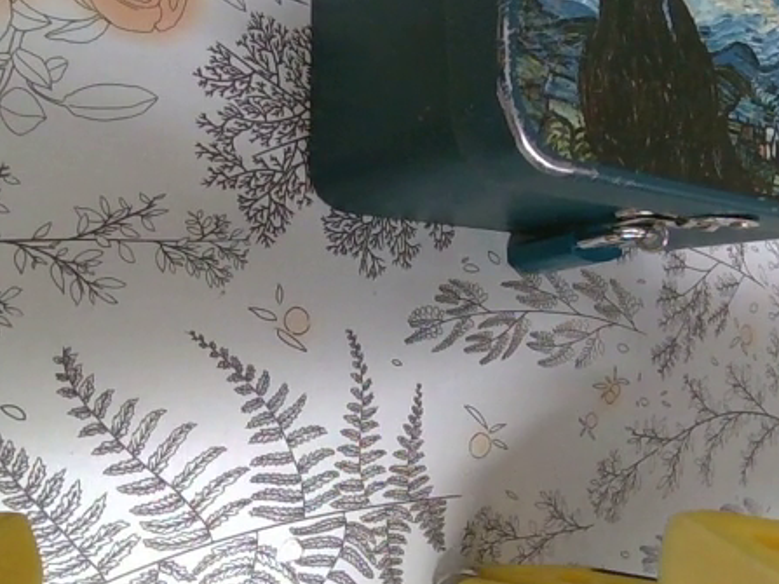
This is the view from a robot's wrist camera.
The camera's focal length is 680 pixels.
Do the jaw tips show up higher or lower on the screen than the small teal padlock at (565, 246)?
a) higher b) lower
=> b)
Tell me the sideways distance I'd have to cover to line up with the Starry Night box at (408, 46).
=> right by 0.8 centimetres
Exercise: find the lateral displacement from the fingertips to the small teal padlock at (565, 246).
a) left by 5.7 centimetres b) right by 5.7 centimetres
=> b)
